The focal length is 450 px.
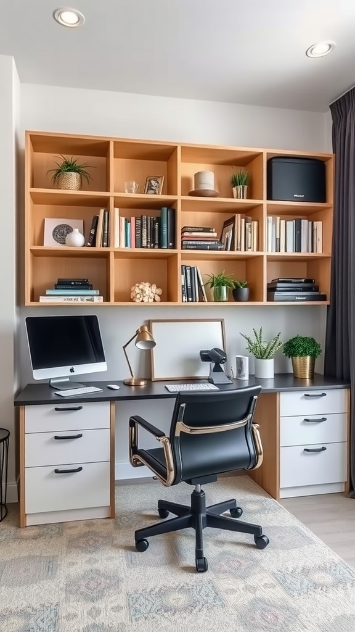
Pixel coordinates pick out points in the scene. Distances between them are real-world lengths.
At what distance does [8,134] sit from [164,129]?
107 centimetres

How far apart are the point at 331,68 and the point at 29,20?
5.84ft

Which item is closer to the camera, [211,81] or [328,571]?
[328,571]

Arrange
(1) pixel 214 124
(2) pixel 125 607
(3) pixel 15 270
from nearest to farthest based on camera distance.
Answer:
(2) pixel 125 607 < (3) pixel 15 270 < (1) pixel 214 124

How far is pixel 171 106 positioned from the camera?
321 centimetres

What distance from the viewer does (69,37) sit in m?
2.45

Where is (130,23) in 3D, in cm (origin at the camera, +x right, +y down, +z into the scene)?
(-24, -152, 234)

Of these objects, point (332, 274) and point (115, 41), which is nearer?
point (115, 41)

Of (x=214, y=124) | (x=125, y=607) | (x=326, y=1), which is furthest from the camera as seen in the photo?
(x=214, y=124)

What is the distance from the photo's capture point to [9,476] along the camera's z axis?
2.78 meters

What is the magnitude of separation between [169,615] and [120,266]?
2.06 meters

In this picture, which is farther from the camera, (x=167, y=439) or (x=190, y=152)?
(x=190, y=152)

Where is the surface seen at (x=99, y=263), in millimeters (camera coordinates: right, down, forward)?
(-537, -363, 3090)

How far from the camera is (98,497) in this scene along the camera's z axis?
2555 millimetres

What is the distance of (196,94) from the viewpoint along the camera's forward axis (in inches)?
124

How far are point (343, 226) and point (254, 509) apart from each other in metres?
1.93

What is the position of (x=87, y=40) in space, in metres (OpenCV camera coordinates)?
(-0.50, -1.52, 2.48)

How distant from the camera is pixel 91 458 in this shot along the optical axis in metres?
2.54

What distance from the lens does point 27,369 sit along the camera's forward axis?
3.04 m

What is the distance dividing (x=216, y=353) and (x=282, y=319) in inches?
29.4

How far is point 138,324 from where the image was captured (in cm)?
318

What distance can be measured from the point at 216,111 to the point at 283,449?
241cm

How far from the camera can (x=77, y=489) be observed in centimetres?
253
